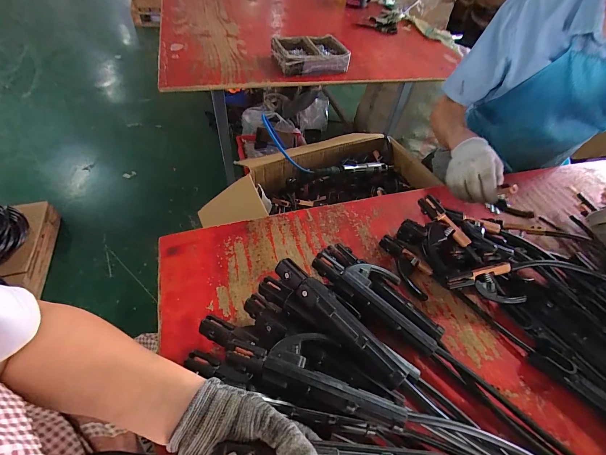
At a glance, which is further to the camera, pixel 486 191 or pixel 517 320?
pixel 486 191

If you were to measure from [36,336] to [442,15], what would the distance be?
280.8cm

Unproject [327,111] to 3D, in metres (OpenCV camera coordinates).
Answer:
(0.165, -0.778, 1.945)

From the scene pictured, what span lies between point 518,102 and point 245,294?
28.16 inches

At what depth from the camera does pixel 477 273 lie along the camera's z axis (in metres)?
0.44

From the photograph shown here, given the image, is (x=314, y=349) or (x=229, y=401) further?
(x=314, y=349)

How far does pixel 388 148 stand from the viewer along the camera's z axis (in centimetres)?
92.4

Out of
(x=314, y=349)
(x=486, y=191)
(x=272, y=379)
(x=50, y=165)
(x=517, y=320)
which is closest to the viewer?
(x=272, y=379)

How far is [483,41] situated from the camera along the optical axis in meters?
0.61

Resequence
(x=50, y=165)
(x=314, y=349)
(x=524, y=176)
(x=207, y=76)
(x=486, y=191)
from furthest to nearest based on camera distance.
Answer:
(x=50, y=165) > (x=207, y=76) > (x=524, y=176) > (x=486, y=191) > (x=314, y=349)

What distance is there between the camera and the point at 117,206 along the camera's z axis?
5.307 ft

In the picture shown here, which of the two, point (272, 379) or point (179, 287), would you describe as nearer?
point (272, 379)

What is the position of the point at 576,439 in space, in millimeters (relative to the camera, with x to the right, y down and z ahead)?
(358, 277, 378)

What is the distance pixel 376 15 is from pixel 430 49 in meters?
0.29

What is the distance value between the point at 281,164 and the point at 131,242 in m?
1.06

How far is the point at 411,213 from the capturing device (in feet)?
1.95

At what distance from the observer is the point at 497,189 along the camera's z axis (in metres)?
0.53

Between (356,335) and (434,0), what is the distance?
2.43 m

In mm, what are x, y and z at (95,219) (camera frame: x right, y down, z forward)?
(-1103, -41, 1534)

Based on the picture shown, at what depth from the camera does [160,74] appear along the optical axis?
2.988 feet

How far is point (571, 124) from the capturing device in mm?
643

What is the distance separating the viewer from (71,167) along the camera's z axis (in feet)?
5.58

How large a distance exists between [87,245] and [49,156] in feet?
2.38
